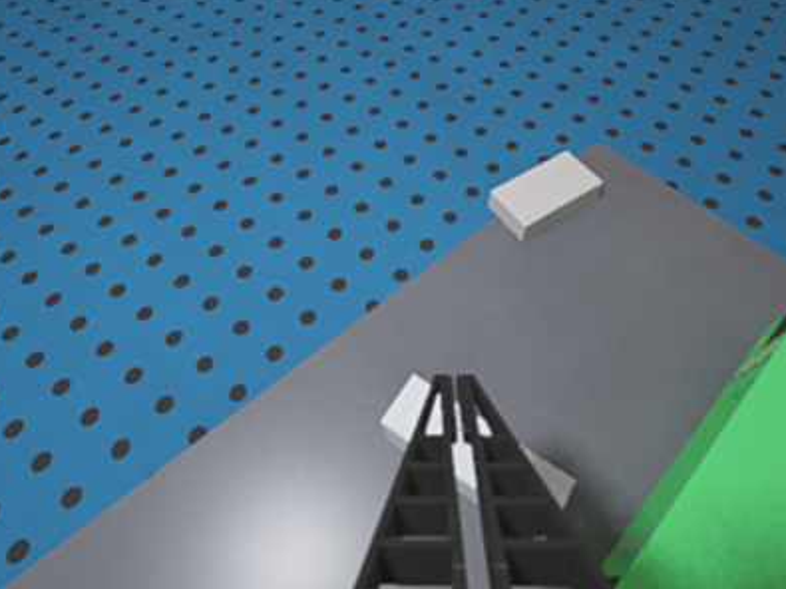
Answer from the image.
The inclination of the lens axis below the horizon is 61°.
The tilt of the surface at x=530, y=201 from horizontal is 0°.
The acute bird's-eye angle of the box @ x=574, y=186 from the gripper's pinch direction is 33°.
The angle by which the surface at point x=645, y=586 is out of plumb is 90°.
